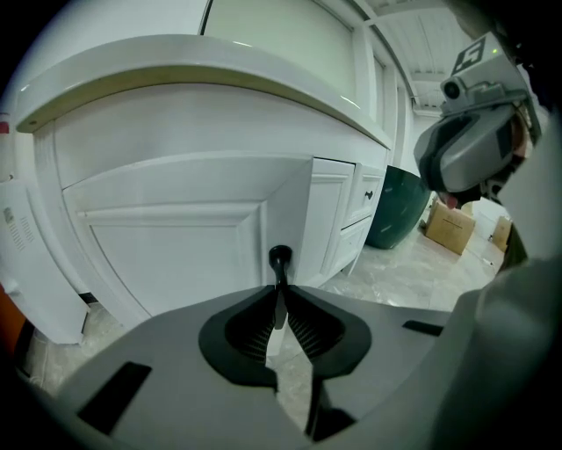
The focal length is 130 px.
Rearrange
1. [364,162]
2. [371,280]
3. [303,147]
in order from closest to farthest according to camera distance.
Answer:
[303,147], [364,162], [371,280]

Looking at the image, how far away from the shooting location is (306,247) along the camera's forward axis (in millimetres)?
358

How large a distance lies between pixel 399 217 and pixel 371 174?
0.769 metres

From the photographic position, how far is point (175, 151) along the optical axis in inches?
4.73

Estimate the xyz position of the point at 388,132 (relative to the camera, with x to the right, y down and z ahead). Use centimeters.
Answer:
(179.0, -152.1, 156.9)

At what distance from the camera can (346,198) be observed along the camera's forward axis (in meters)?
0.373

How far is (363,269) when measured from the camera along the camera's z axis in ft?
2.794

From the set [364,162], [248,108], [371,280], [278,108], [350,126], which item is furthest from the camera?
[371,280]

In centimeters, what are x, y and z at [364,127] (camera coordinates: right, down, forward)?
(22.8, -26.3, 27.6)

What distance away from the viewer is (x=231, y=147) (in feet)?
0.492

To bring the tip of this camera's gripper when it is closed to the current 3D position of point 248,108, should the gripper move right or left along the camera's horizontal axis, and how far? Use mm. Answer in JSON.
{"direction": "left", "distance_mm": 51}

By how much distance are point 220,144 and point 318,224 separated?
0.943ft

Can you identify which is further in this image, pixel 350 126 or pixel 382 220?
pixel 382 220

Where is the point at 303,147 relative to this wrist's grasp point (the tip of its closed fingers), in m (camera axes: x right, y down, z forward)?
(0.032, -0.190, 0.105)

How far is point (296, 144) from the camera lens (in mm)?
202

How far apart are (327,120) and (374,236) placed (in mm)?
1099

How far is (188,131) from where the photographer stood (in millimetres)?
116

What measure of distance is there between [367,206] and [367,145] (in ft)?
0.871

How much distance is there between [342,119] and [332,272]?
1.920ft

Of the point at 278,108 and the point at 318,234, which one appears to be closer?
the point at 278,108

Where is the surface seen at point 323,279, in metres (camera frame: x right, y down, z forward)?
(0.191, 0.250, 0.547)

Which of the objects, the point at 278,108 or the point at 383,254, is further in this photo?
the point at 383,254

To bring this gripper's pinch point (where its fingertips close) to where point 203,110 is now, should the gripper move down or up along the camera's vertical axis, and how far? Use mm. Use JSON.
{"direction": "up", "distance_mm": 187}

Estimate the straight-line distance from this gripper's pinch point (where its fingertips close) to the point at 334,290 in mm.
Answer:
771

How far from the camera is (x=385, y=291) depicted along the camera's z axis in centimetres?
68.0

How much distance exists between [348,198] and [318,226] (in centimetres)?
14.1

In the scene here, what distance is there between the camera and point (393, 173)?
687 millimetres
